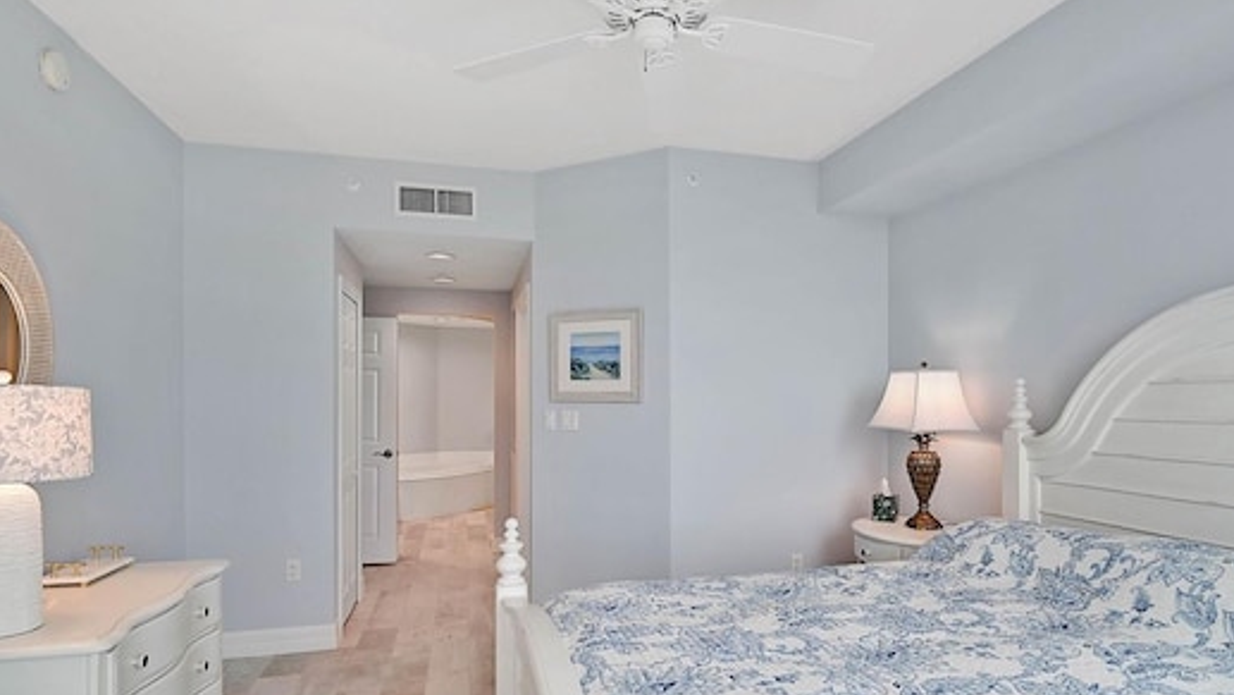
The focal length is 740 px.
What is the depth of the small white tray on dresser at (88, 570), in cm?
222.5
